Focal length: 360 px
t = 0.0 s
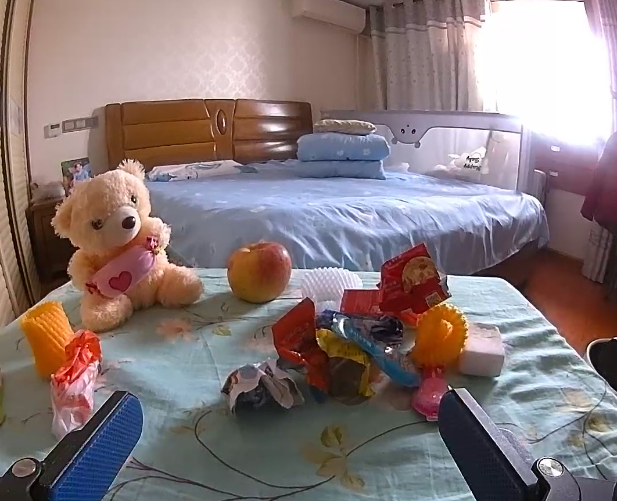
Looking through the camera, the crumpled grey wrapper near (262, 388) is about 28 cm away.
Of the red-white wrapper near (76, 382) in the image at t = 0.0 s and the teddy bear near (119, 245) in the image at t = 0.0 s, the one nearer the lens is the red-white wrapper.
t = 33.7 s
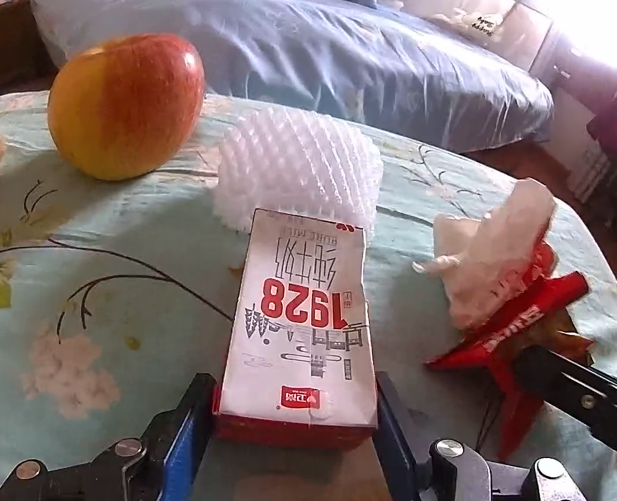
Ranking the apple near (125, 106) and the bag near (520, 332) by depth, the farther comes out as the apple.
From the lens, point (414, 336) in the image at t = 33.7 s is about 16 cm away.
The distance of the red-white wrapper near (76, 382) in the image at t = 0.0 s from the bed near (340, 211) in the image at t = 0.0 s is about 68 cm.
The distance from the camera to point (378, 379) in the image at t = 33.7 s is 10 cm.
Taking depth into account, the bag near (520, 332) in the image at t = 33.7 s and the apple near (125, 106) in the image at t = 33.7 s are 20 cm apart.
